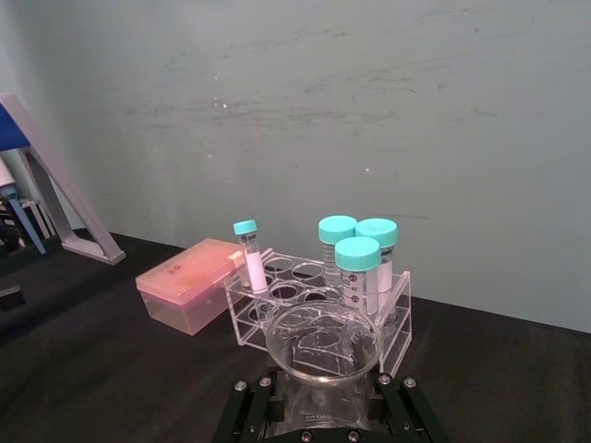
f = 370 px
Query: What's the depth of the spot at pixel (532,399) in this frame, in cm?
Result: ~27.4 centimetres.
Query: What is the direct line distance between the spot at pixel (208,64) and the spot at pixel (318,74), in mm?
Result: ~266 millimetres.
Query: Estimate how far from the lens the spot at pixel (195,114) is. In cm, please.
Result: ~85.7 centimetres.
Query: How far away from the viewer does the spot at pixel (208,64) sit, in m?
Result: ~0.775 metres.
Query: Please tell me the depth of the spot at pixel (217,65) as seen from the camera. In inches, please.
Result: ~30.1 inches.
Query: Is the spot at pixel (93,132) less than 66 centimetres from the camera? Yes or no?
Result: No.
